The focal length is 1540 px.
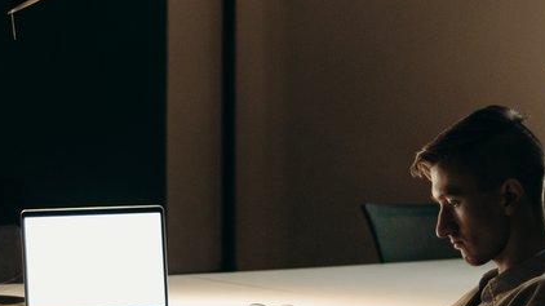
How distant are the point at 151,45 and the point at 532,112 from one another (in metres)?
1.40

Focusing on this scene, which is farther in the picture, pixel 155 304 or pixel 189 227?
pixel 189 227

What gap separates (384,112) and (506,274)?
10.2ft

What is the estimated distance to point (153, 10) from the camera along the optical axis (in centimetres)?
558

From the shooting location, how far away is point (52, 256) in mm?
3257

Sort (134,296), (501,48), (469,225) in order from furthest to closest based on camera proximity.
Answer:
(501,48)
(134,296)
(469,225)

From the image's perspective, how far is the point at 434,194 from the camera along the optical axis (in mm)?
2670

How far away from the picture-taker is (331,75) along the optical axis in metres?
5.86

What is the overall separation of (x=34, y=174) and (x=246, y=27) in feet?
3.38

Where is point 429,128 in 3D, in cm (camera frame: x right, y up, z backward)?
(56, 9, -550)

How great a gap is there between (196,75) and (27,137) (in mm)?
692

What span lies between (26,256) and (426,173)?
952mm

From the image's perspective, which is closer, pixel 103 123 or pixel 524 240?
pixel 524 240

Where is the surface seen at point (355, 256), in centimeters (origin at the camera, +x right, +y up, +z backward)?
(31, -39, -582)

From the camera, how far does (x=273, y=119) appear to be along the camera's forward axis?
6074 millimetres

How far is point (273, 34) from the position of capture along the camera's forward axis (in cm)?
603

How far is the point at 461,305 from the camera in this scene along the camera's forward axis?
109 inches

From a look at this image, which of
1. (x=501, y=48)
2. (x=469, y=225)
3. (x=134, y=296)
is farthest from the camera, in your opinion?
(x=501, y=48)

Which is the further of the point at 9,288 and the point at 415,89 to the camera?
the point at 415,89

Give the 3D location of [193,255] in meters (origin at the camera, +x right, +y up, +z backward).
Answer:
(-0.30, -0.39, -5.82)

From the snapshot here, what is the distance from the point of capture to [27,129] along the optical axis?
5571 millimetres

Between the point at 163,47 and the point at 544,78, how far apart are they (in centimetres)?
139

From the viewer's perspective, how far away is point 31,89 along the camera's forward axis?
5552 mm
